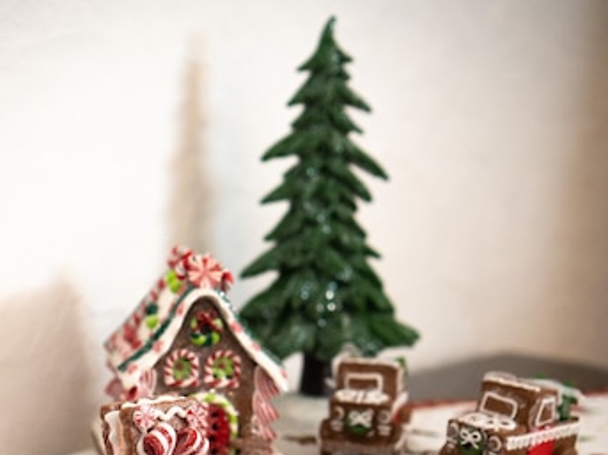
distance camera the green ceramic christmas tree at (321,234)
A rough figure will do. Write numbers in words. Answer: one hundred three centimetres
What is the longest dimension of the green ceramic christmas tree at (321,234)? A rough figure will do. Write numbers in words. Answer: twenty-six centimetres
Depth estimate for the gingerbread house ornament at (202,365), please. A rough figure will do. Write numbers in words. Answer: ninety centimetres
